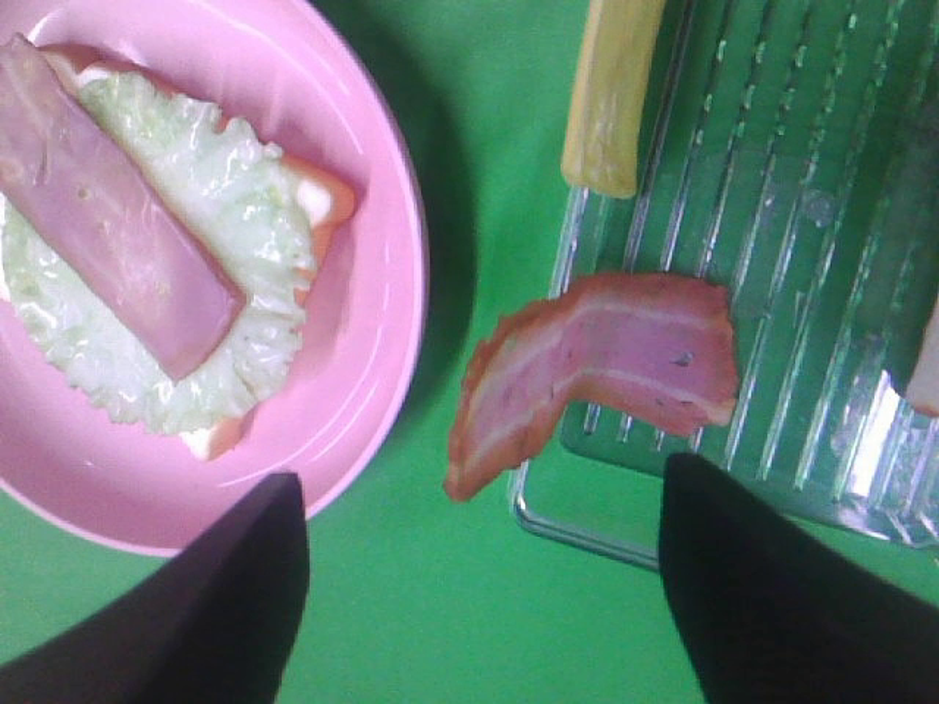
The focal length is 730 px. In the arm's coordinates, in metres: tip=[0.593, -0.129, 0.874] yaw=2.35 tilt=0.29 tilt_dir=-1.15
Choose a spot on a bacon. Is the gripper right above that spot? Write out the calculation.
Bacon: at (69, 179)
Spot straight below the gripper: (533, 390)
Gap right in the picture ≈ -0.162 m
Gap up in the picture ≈ 0.044 m
Picture right, in the arm's axes = (cos(yaw), sin(yaw)) = (cos(2.35), sin(2.35)) = (-0.703, 0.711)
Picture up, in the arm's axes = (-sin(yaw), cos(yaw)) = (-0.711, -0.703)
Move = gap right × picture right + gap up × picture up = -0.162 × (-0.703, 0.711) + 0.044 × (-0.711, -0.703) = (0.083, -0.146) m
Target = tip + move = (0.593, -0.129) + (0.083, -0.146) = (0.676, -0.275) m
Distance to move = √(0.083² + (-0.146)²) = 0.168 m
Lined up (within 0.02 m)? 0.168 ≥ 0.02, so no
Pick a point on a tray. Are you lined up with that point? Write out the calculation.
Tray: at (790, 153)
Spot straight below the gripper: (533, 390)
Gap right in the picture ≈ 0.063 m
Gap up in the picture ≈ 0.056 m
Picture right, in the arm's axes = (cos(yaw), sin(yaw)) = (cos(2.35), sin(2.35)) = (-0.703, 0.711)
Picture up, in the arm's axes = (-sin(yaw), cos(yaw)) = (-0.711, -0.703)
Move = gap right × picture right + gap up × picture up = 0.063 × (-0.703, 0.711) + 0.056 × (-0.711, -0.703) = (-0.084, 0.005) m
Target = tip + move = (0.593, -0.129) + (-0.084, 0.005) = (0.509, -0.124) m
Distance to move = √((-0.084)² + 0.005²) = 0.084 m
Lined up (within 0.02 m)? 0.084 ≥ 0.02, so no
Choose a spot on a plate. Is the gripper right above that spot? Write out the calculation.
Plate: at (125, 487)
Spot straight below the gripper: (533, 390)
Gap right in the picture ≈ -0.161 m
Gap up in the picture ≈ -0.072 m
Picture right, in the arm's axes = (cos(yaw), sin(yaw)) = (cos(2.35), sin(2.35)) = (-0.703, 0.711)
Picture up, in the arm's axes = (-sin(yaw), cos(yaw)) = (-0.711, -0.703)
Move = gap right × picture right + gap up × picture up = -0.161 × (-0.703, 0.711) + (-0.072) × (-0.711, -0.703) = (0.164, -0.064) m
Target = tip + move = (0.593, -0.129) + (0.164, -0.064) = (0.757, -0.193) m
Distance to move = √(0.164² + (-0.064)²) = 0.176 m
Lined up (within 0.02 m)? 0.176 ≥ 0.02, so no
